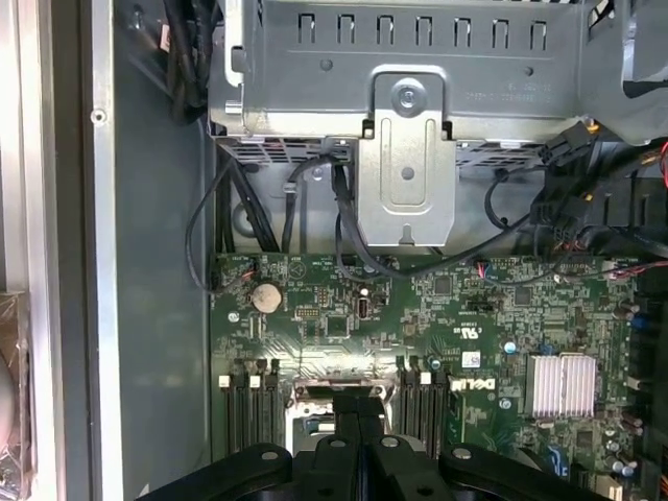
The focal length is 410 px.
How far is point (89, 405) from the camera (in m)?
0.14
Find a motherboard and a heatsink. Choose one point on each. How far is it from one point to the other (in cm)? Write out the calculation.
Motherboard: pixel (514, 371), depth: about 29.9 cm
Heatsink: pixel (559, 381), depth: about 29.1 cm
Offset in the image plane: about 3.0 cm
Depth offset = 29.9 - 29.1 = 0.8 cm
Straight-line distance = sqrt(offset in the image plane^2 + depth offset^2) = sqrt(3.0^2 + 0.8^2) = 3.1 cm
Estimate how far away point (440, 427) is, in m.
0.30
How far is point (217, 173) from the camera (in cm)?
26.7
